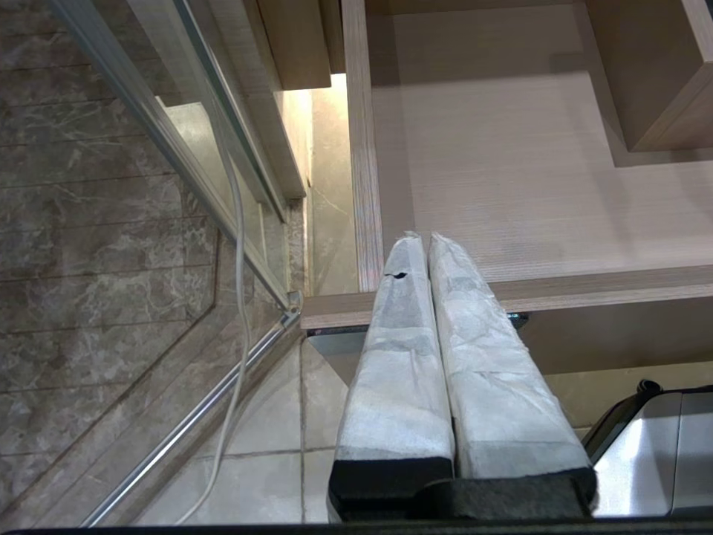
Q1. The metal rail at x=179, y=160 or point x=191, y=317: which one is farther away from the camera?
A1. Point x=191, y=317

Q2. How much further away from here is point x=329, y=151 than point x=229, y=108 in millimeters?
A2. Approx. 329 millimeters

Q3. Depth check: which is nearer the camera, point x=375, y=224 or point x=617, y=383?
A3. Point x=375, y=224

Q4. At what distance from the camera does point x=79, y=207 appear in millimeters?
A4. Approx. 740 millimeters

